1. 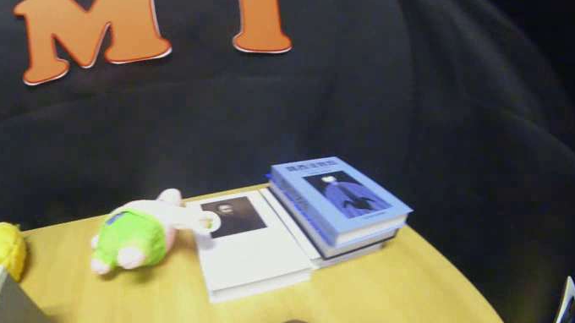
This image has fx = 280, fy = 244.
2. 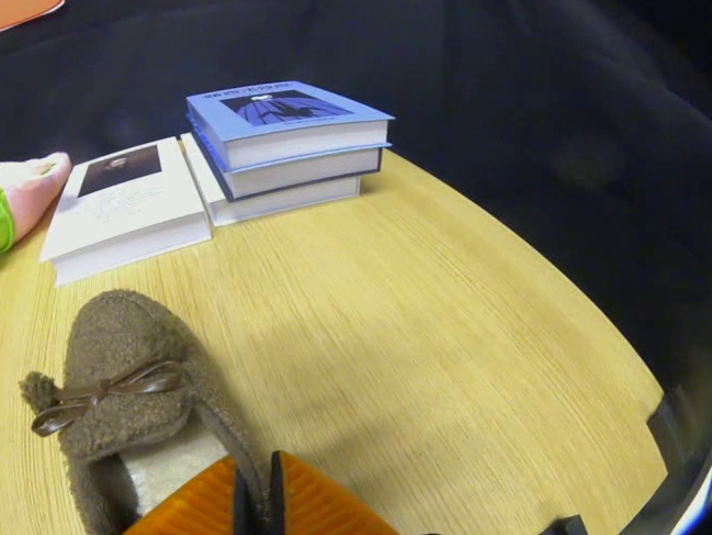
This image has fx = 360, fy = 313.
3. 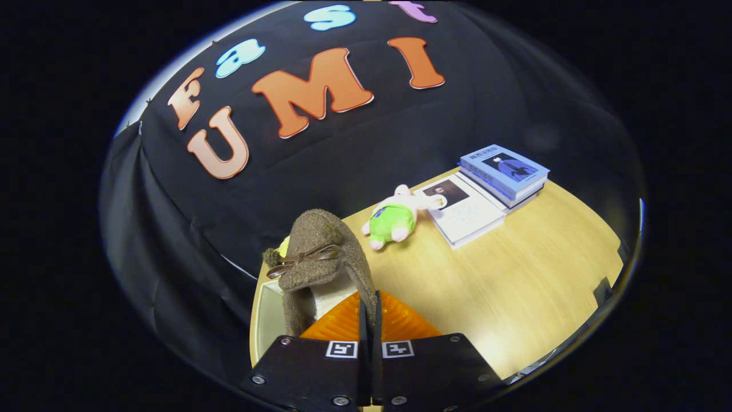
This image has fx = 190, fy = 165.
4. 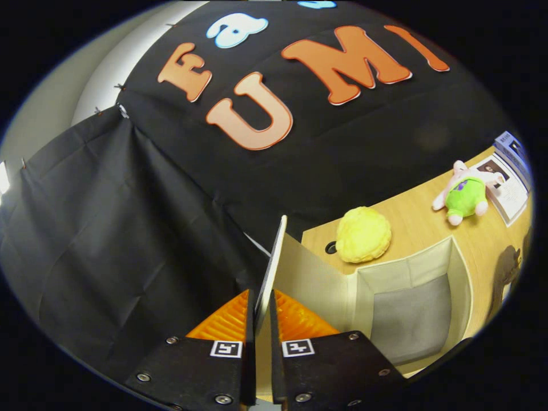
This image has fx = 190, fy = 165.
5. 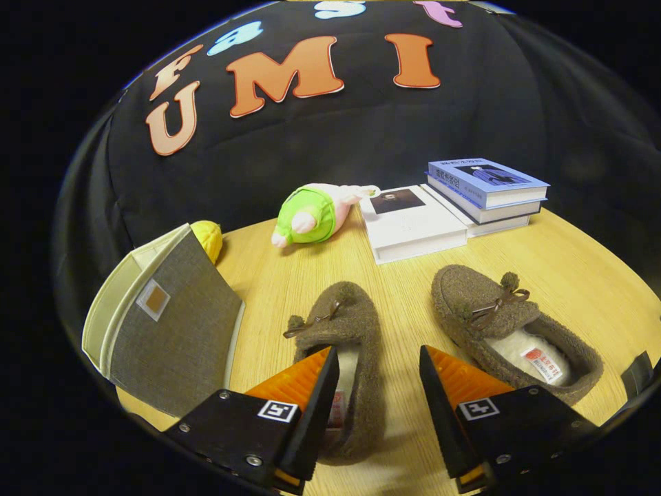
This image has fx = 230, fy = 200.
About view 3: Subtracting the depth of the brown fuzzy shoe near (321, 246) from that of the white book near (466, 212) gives 31 centimetres.
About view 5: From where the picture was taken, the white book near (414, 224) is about 38 centimetres away.
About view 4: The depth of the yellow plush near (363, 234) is 45 centimetres.
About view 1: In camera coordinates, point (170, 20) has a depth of 56 centimetres.
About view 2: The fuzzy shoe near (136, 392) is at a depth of 12 centimetres.
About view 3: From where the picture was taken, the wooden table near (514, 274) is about 30 centimetres away.
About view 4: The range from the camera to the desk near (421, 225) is 43 centimetres.
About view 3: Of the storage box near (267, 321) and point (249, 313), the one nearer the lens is the storage box near (267, 321).
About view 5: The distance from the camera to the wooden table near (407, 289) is 29 centimetres.
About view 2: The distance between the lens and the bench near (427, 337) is 24 centimetres.
